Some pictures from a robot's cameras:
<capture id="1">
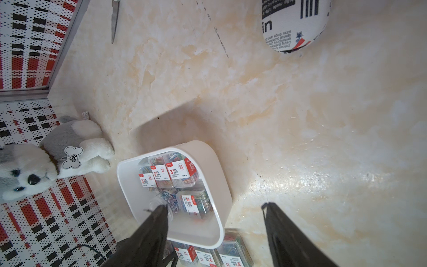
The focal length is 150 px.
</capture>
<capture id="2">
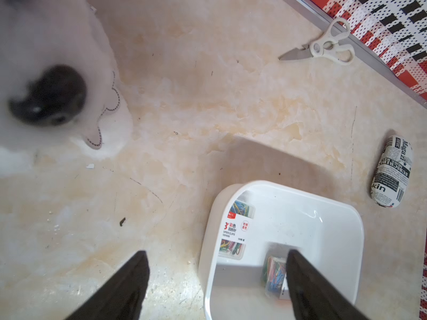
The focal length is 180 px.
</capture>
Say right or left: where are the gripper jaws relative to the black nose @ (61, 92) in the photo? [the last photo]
right

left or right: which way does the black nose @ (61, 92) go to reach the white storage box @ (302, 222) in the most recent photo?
right

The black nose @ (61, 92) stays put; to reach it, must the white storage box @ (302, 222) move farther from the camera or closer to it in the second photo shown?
closer

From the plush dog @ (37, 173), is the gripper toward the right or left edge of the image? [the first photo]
right

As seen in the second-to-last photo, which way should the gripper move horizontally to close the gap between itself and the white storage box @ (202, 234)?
left

